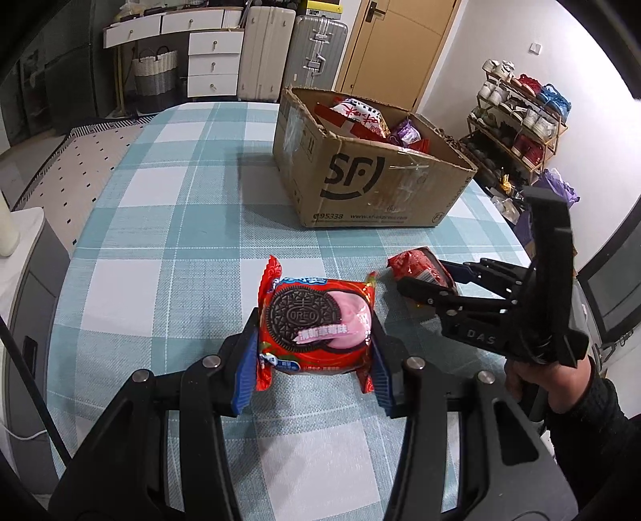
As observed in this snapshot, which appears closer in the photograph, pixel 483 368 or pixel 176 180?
pixel 483 368

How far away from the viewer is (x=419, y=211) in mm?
239

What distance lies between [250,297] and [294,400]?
0.082 metres

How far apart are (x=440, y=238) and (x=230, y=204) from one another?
0.817 ft

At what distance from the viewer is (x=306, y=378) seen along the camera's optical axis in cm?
15.1

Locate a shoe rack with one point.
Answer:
(521, 116)

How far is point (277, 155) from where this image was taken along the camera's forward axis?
0.289 meters

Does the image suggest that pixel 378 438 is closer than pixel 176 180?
Yes

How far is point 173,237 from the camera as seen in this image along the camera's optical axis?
197 millimetres

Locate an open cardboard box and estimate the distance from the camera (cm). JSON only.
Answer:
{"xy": [361, 176], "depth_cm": 18.4}

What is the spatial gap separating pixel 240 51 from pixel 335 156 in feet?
5.149

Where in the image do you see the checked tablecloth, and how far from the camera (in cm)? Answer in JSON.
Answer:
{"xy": [160, 209], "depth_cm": 21.3}

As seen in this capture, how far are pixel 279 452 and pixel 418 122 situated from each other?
0.351m

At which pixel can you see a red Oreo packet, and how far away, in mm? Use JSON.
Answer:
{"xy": [321, 325], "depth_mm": 93}

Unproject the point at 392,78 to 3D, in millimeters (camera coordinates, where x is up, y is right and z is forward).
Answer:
(1679, 769, 1872)

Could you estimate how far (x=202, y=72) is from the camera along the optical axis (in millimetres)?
1147

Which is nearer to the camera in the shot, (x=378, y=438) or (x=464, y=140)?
(x=378, y=438)

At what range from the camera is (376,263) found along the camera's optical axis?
0.229 m

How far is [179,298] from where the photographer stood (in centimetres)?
16.4

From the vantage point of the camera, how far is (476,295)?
0.761ft

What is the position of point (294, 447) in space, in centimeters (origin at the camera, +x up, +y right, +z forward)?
(-12.3, -1.2, 11.9)
